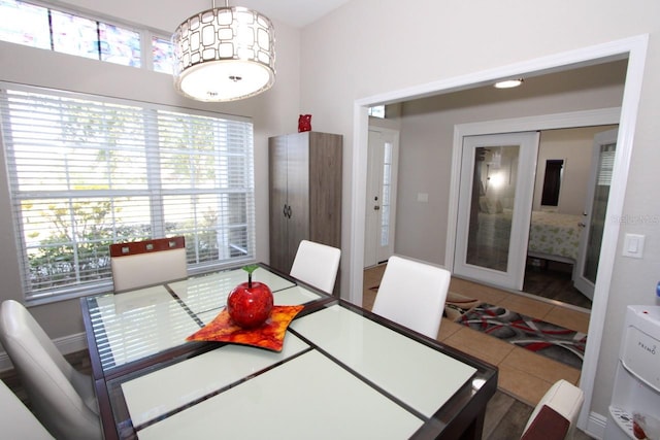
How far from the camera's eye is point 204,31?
3.73ft

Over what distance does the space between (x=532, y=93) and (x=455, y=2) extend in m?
1.88

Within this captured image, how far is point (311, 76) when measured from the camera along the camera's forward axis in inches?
138

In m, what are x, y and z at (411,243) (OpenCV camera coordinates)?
(1.31, 0.38, 4.83)

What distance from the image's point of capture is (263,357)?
117 cm

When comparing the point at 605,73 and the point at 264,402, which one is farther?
the point at 605,73

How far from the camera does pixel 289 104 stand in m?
3.62

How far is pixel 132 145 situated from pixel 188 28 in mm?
1911

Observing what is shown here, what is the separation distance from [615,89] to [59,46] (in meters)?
4.89

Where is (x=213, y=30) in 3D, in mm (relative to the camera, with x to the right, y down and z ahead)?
(-435, -711, 1129)

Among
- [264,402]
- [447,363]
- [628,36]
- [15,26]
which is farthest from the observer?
[15,26]

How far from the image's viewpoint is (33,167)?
229 centimetres

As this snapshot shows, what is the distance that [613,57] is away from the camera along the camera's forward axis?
1.61 metres

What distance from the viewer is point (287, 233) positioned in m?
3.26

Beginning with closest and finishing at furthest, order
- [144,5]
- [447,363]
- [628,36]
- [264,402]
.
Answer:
[264,402] → [447,363] → [628,36] → [144,5]

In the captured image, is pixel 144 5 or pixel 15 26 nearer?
pixel 15 26

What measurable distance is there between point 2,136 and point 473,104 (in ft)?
15.4

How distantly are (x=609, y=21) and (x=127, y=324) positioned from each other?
2.89m

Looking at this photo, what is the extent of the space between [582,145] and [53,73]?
7980 millimetres

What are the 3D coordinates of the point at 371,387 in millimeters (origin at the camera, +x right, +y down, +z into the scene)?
(139, 561, 1006)

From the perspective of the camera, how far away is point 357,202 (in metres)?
3.09

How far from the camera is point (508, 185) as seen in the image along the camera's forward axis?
3832mm

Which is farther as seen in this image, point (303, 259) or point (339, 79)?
point (339, 79)
